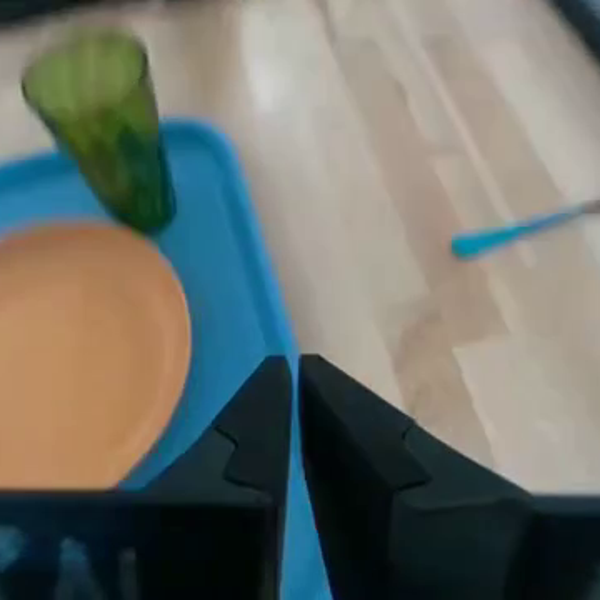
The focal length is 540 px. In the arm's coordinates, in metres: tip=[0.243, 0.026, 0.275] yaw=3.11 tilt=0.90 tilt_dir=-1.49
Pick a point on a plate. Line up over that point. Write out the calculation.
Plate: at (35, 360)
Going straight down, the gripper lands at: (312, 547)
Gap right in the image: about -0.214 m
Gap up in the image: about 0.141 m
Image right, in the arm's axes = (cos(yaw), sin(yaw)) = (cos(3.11), sin(3.11)) = (-1.000, 0.032)
Image up, in the arm's axes = (-sin(yaw), cos(yaw)) = (-0.032, -1.000)
Move = gap right * image right + gap up * image up = -0.214 * (-1.000, 0.032) + 0.141 * (-0.032, -1.000) = (0.209, -0.148) m
New position = tip + move = (0.243, 0.026) + (0.209, -0.148) = (0.452, -0.122) m
Distance to move = sqrt(0.209^2 + (-0.148)^2) = 0.256 m
Lined up before moving (within 0.02 m)? 0.256 >= 0.02, so no
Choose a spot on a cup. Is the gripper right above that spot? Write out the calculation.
Cup: at (89, 84)
Going straight down, the gripper lands at: (312, 547)
Gap right in the image: about -0.148 m
Gap up in the image: about 0.318 m
Image right, in the arm's axes = (cos(yaw), sin(yaw)) = (cos(3.11), sin(3.11)) = (-1.000, 0.032)
Image up, in the arm's axes = (-sin(yaw), cos(yaw)) = (-0.032, -1.000)
Move = gap right * image right + gap up * image up = -0.148 * (-1.000, 0.032) + 0.318 * (-0.032, -1.000) = (0.138, -0.323) m
New position = tip + move = (0.243, 0.026) + (0.138, -0.323) = (0.381, -0.297) m
Distance to move = sqrt(0.138^2 + (-0.323)^2) = 0.351 m
Lined up (within 0.02 m)? 0.351 >= 0.02, so no
